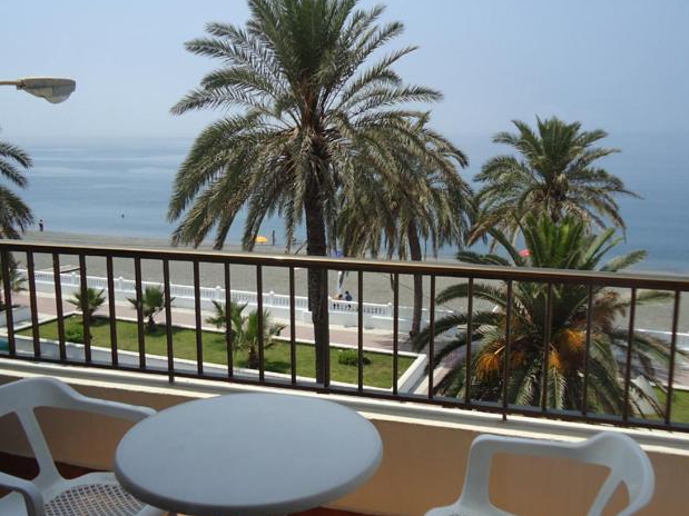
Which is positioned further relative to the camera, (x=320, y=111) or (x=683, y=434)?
(x=320, y=111)

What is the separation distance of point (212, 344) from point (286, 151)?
8880 mm

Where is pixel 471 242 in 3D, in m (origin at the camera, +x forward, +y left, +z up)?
(14.90, -2.88, 0.35)

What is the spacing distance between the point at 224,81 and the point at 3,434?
8653 mm

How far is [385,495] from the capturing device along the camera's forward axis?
2.60 metres

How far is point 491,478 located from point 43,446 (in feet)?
5.12

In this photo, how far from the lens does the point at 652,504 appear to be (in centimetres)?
233

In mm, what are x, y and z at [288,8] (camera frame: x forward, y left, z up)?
(10584, 900, 4054)

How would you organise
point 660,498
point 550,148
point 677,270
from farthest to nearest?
point 677,270
point 550,148
point 660,498

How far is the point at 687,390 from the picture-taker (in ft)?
51.8

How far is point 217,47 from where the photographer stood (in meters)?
11.0

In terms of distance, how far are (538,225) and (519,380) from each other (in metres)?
2.35

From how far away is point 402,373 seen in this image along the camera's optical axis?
16.0 meters

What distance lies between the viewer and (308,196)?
11.2m

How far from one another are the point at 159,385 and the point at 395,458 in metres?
1.11

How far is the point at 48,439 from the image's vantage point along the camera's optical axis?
10.2 ft

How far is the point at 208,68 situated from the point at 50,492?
395 inches

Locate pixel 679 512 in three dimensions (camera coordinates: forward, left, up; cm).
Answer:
(230, -116, -88)

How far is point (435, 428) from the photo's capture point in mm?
2499

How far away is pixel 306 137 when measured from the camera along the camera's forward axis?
10982mm

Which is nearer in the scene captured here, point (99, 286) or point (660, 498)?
point (660, 498)

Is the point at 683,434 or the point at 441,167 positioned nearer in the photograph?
the point at 683,434

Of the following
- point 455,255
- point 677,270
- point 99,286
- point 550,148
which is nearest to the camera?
point 455,255
